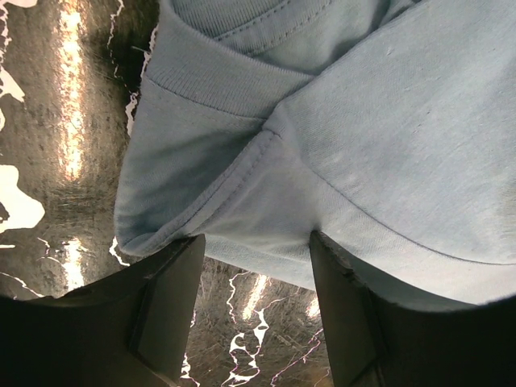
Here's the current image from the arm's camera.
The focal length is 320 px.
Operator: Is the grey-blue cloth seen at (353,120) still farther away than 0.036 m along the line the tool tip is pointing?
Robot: No
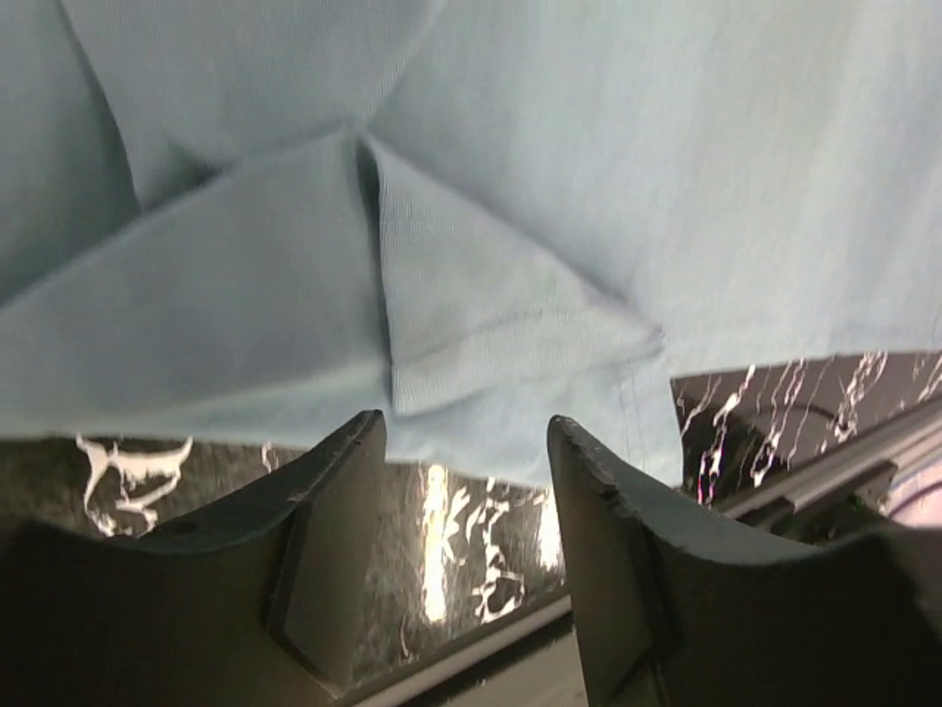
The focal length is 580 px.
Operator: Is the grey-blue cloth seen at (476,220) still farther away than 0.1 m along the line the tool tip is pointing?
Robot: No
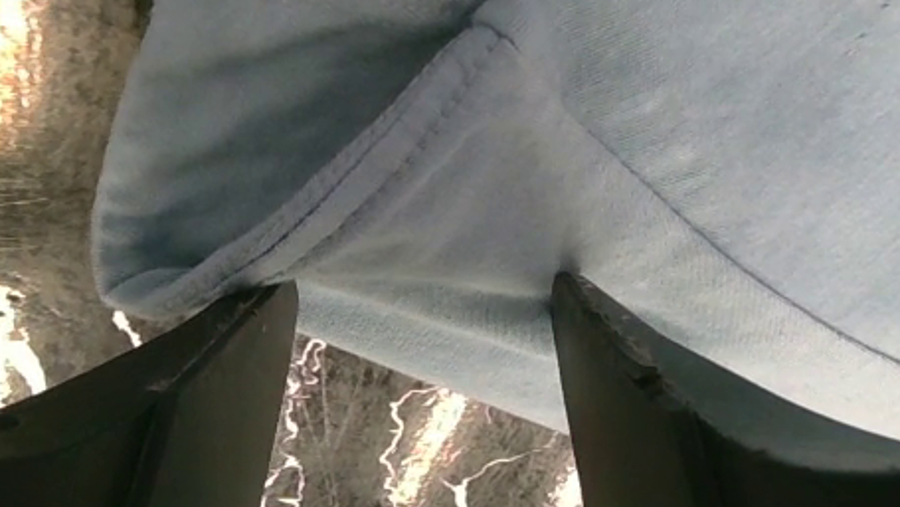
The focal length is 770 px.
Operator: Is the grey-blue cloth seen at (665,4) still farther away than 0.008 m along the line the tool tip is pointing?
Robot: Yes
